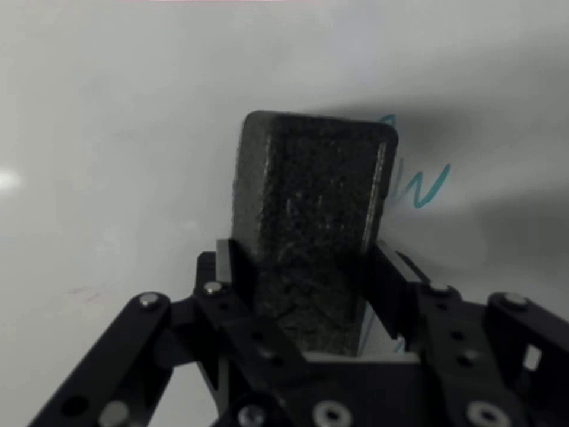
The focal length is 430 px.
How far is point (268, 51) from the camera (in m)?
0.195
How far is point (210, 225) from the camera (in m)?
0.198
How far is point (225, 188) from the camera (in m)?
0.198
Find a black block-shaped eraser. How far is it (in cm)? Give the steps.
Position in the image: (319, 196)
Endpoints: (232, 217), (373, 242)
Span in the image = √((373 - 232)² + (242 - 217)²) = 143 px
Physical span ≈ 5.2 cm
Depth = focal length · physical span / span in the image = 430 · 5.2 / 143 = 15.6 cm
